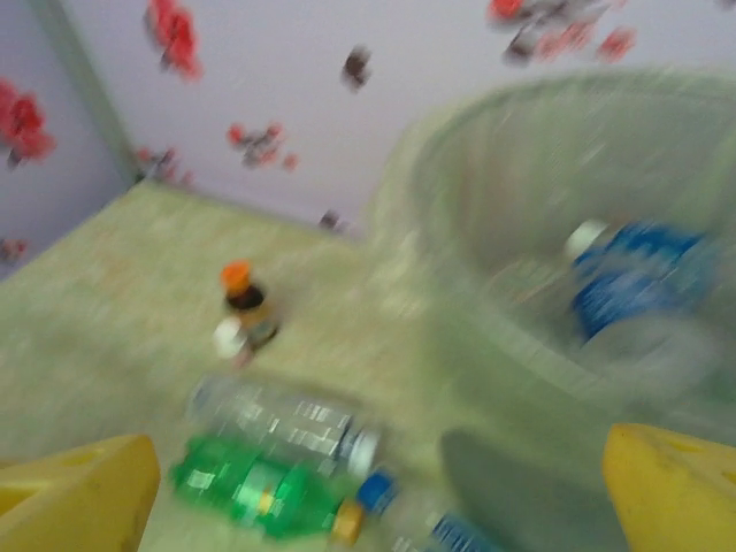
**Camera distance of the dropped bottle @ (638, 277)?**
Seen from the camera, the dropped bottle @ (638, 277) lies at a depth of 23.0 centimeters.

**Checking: how far is point (63, 292) from my camera right now?**
Looking through the camera, point (63, 292) is about 58.5 centimeters away.

**how much behind point (358, 176) is point (192, 133)**
Point (192, 133) is farther from the camera than point (358, 176) by 9.4 centimeters.

**Find the distance between point (327, 280) and the camera.**
From the lens, point (327, 280) is about 57.1 centimeters away.

**What's the distance from my viewpoint to point (140, 312)?**
In this image, the depth of point (140, 312) is roughly 55.3 centimeters.

